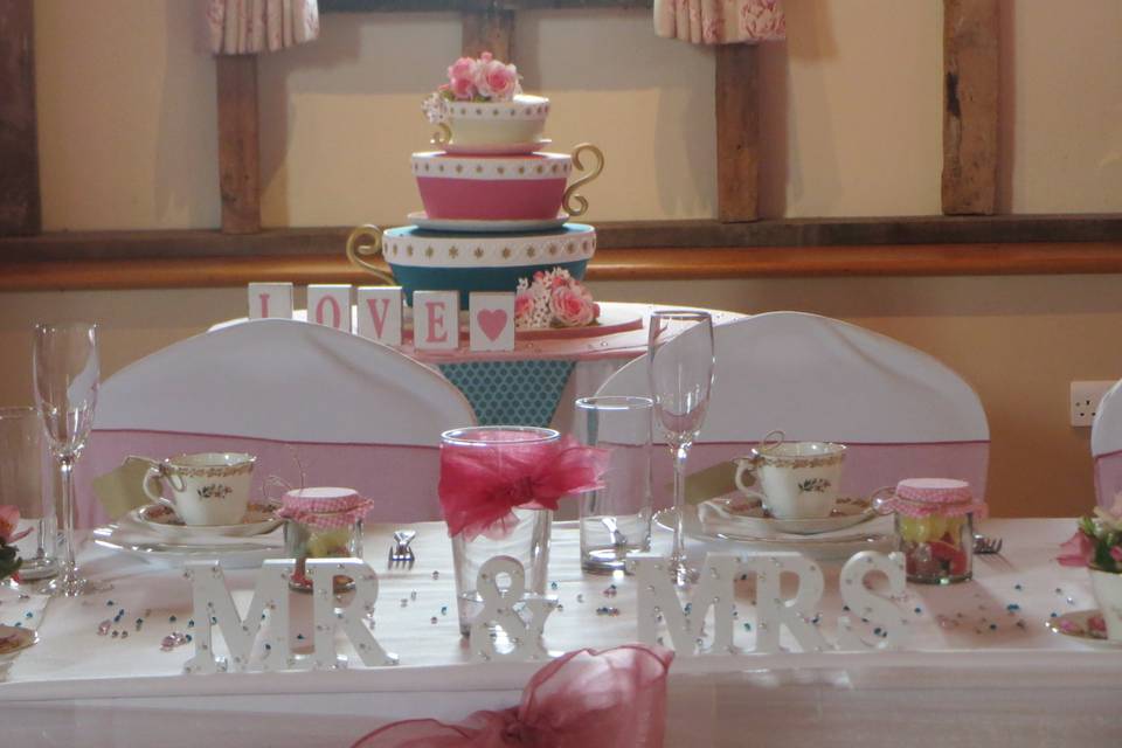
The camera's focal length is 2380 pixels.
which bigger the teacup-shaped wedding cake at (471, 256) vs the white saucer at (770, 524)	the teacup-shaped wedding cake
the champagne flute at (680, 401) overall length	0.22 meters
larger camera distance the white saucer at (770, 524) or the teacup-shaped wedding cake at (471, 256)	the teacup-shaped wedding cake
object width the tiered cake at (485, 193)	0.31 meters
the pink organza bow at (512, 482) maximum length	0.13 meters
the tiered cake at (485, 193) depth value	3.23 meters
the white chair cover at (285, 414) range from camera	2.45 meters
